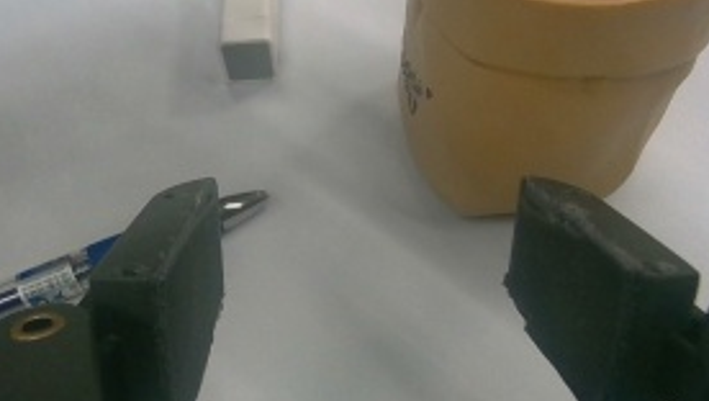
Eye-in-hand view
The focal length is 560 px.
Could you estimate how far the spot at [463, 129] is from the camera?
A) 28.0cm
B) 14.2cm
B
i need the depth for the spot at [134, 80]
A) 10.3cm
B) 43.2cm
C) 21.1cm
C
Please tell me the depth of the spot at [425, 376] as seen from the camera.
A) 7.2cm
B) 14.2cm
B
